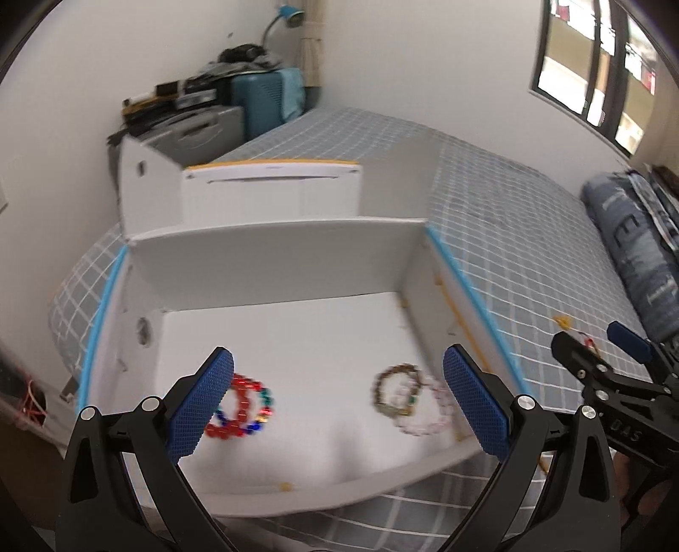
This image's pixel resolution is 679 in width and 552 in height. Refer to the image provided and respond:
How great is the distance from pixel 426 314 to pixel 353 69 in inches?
46.79

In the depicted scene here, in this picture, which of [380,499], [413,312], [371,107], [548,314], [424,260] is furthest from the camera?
[371,107]

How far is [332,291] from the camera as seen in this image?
1.087 ft

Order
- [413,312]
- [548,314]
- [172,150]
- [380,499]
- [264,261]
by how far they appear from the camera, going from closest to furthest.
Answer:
1. [380,499]
2. [264,261]
3. [413,312]
4. [548,314]
5. [172,150]

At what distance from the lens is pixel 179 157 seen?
22.94 inches

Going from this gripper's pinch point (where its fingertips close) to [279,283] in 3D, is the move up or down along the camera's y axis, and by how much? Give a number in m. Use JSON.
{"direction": "up", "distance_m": 0.030}

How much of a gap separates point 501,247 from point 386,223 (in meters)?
0.403

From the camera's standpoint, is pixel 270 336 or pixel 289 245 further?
pixel 270 336

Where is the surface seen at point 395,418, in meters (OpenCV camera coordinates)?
(0.060, 0.144, 0.240)

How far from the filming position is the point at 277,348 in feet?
0.919

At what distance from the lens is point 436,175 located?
74.5 cm

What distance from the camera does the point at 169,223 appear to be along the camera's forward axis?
1.101 ft

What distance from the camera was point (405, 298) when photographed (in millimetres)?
347

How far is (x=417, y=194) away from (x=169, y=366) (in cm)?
35.9

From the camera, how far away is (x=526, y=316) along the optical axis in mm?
360

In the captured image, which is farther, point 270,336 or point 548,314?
point 548,314

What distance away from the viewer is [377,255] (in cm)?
30.1

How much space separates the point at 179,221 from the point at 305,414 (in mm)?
367

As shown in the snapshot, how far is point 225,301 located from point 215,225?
0.108 metres

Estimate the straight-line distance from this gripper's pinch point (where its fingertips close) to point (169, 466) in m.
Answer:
0.099

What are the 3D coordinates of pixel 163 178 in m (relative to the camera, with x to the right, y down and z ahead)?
(-0.254, -0.147, 0.300)

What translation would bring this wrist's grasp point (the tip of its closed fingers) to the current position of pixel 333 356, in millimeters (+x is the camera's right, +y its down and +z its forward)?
(-4, 52, 152)

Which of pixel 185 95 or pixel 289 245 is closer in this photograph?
pixel 289 245

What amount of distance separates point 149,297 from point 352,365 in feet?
0.816

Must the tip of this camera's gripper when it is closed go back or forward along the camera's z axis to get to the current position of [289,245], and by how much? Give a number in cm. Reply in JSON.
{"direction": "forward", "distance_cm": 13.2}

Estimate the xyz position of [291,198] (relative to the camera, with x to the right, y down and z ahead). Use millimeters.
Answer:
(-82, -145, 452)

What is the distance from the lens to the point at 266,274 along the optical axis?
0.929ft
